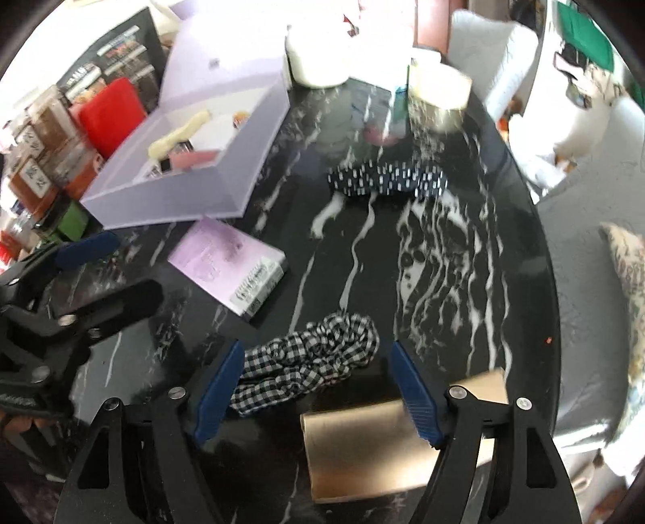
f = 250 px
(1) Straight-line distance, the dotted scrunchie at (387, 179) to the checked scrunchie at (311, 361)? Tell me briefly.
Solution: About 14.4 cm apart.
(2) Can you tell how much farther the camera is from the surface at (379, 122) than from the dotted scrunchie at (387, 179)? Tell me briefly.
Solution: By about 7.5 cm.
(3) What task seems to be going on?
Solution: A two-armed gripper setup seems to be sorting or tidying small items, perhaps into an open box.
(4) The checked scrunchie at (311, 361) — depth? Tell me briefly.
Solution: About 13.8 cm from the camera.
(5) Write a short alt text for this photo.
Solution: Black grippers reach over a dark marble-look table holding patterned fabric accessories, an open box and spice jars.
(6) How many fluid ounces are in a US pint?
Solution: There are 16 US fluid ounces in a US pint.
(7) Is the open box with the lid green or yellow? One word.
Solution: Purple
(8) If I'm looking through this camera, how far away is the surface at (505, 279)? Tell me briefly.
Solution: Depth: 15.0 cm.
